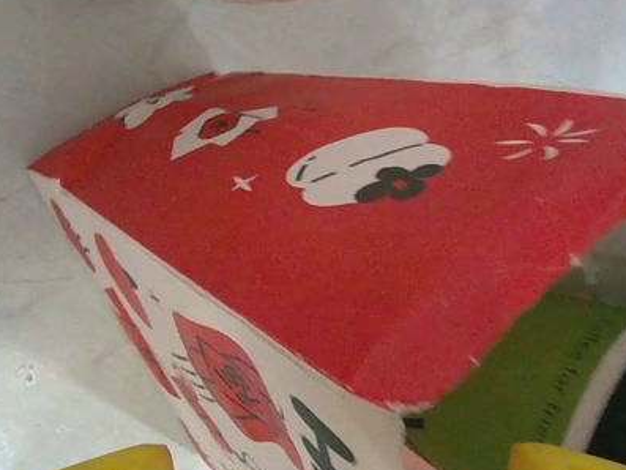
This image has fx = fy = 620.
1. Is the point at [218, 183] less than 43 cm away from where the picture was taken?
yes
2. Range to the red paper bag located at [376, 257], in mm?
122 mm
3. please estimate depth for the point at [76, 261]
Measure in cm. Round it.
32 cm
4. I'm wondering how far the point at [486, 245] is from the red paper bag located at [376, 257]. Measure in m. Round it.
0.02 m
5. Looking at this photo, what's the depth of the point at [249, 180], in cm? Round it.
18 cm
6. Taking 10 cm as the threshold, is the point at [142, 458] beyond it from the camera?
no
